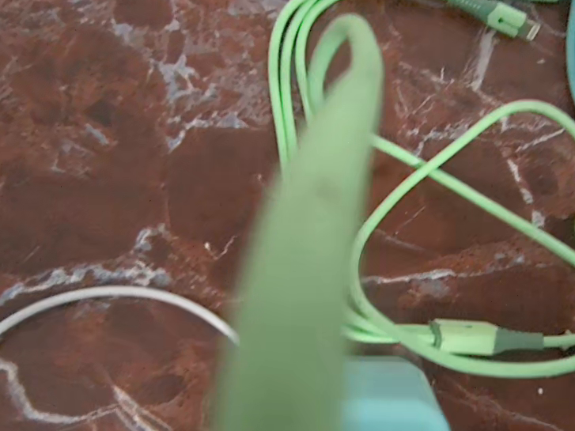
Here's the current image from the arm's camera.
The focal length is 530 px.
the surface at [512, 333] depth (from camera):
0.179 m
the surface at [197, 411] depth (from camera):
0.187 m
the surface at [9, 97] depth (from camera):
0.205 m
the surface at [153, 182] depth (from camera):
0.200 m
